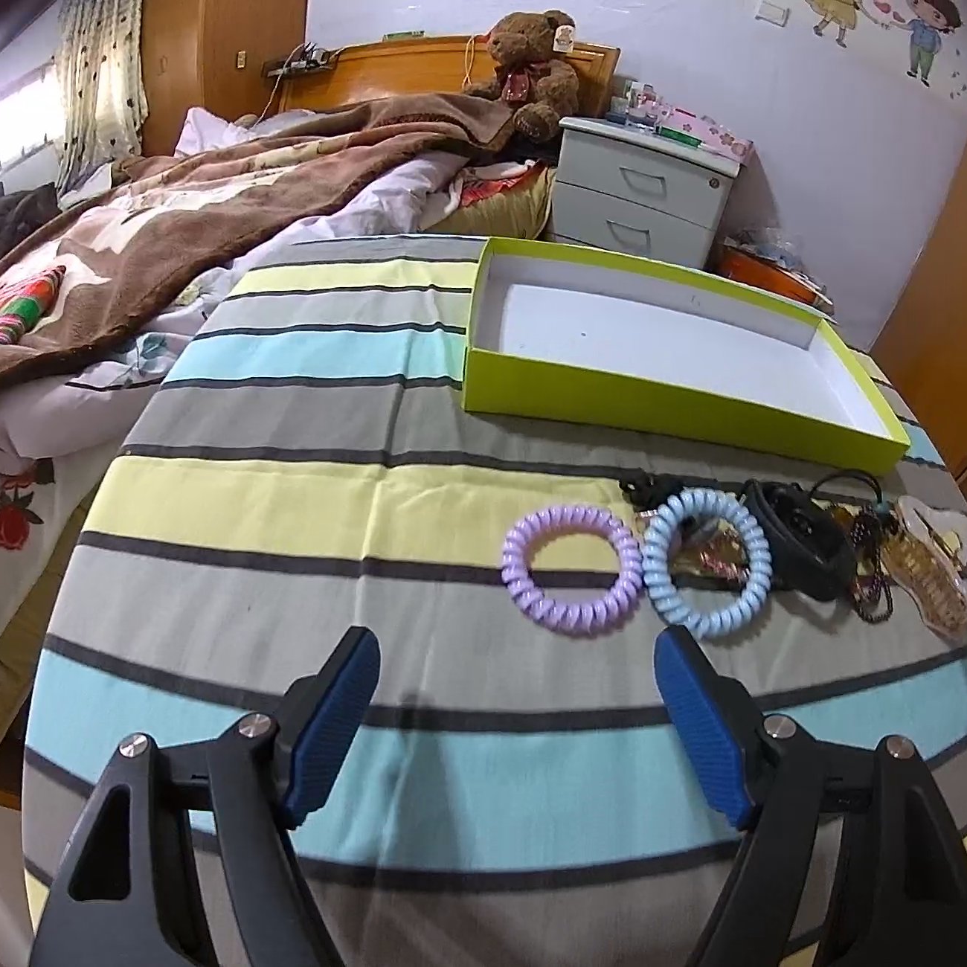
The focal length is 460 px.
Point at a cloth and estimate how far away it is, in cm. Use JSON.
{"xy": [308, 481], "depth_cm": 17.6}
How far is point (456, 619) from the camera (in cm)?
15.1
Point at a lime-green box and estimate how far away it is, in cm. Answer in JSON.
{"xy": [577, 334], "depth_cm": 26.0}
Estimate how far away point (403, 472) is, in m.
0.184
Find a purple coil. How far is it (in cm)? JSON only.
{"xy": [560, 616], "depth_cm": 15.0}
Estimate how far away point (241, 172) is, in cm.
75.3
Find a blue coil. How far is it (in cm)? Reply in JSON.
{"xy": [697, 501], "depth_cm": 16.3}
